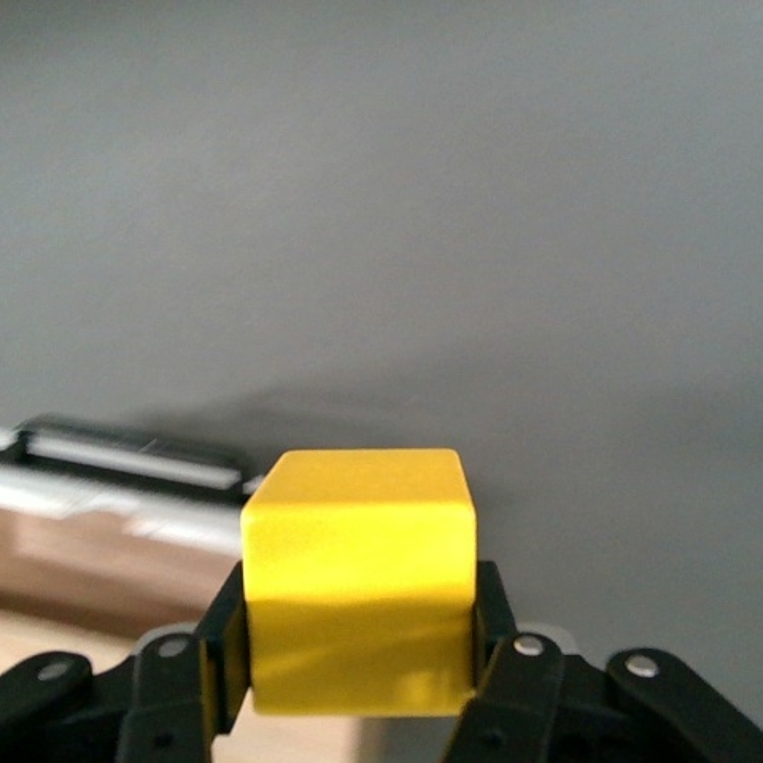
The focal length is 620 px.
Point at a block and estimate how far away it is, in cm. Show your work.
Pixel: (360, 539)
Endpoints: (245, 583), (474, 583)
Apparent size = 474 − 245 = 229 px
Physical size ≈ 5.0 cm
Distance from the camera = focal length × physical size / apparent size = 620 × 5.0 / 229 = 13.5 cm
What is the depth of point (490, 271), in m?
0.477
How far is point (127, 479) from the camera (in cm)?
40.6
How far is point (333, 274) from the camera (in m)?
0.496
